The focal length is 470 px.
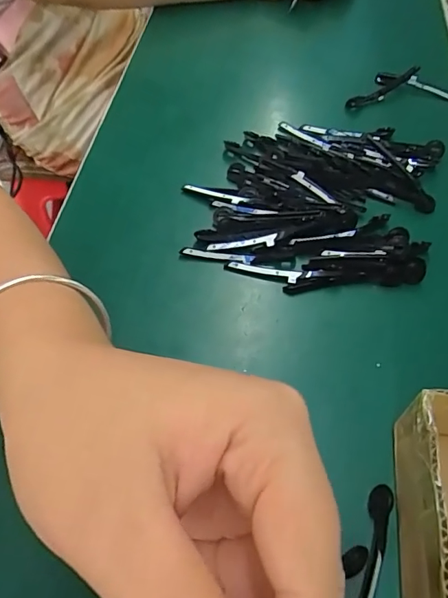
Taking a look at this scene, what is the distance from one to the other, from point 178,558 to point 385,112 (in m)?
0.385

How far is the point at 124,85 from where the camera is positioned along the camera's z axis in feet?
1.324

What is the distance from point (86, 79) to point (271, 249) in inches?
20.25

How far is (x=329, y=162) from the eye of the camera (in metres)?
0.337

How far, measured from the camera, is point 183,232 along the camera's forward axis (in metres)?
0.309

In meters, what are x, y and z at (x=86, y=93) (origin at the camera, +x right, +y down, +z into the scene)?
(-0.197, -0.294, 0.672)

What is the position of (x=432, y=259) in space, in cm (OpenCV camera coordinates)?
(13.5, -2.6, 29.6)

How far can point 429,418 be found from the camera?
19.6 centimetres

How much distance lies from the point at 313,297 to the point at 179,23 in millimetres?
331

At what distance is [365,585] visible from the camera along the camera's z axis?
0.206 m

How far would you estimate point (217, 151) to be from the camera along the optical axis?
36.2 cm

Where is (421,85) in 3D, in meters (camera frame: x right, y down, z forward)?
(0.170, -0.183, 0.389)

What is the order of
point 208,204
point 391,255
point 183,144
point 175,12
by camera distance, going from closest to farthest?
point 391,255 < point 208,204 < point 183,144 < point 175,12

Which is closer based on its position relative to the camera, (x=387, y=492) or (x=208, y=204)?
(x=387, y=492)

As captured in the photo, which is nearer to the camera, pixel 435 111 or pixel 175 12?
pixel 435 111

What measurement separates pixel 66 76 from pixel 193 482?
0.674 meters

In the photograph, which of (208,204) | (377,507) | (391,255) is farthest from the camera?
(208,204)

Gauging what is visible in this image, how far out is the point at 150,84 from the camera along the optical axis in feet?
1.315

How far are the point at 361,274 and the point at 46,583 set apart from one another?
0.863 ft

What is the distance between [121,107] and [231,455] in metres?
0.346

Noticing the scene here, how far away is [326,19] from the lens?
1.532 ft

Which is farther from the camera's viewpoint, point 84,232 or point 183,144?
point 183,144

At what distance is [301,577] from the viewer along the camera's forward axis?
0.344 feet
